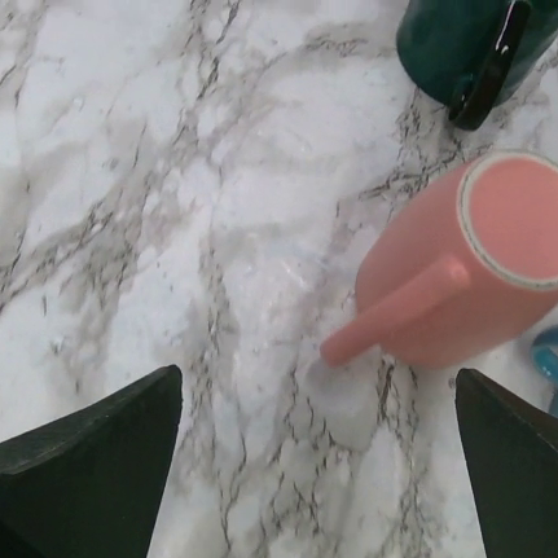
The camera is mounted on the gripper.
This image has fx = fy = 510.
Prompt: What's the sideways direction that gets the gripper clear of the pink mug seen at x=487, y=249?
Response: Left

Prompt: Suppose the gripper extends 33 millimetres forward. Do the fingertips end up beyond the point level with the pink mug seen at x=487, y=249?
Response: No

